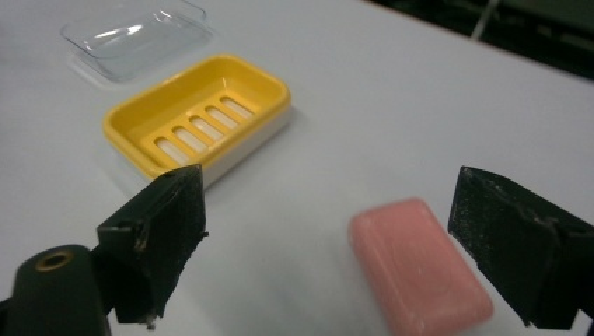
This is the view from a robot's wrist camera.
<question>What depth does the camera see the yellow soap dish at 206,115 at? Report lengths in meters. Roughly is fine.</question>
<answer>About 0.26 m</answer>
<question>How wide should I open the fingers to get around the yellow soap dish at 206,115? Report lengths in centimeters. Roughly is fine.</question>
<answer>About 13 cm</answer>
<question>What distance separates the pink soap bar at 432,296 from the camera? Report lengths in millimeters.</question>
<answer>About 158 mm</answer>
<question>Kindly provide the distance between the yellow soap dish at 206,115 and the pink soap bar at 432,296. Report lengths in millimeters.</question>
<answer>About 214 mm</answer>
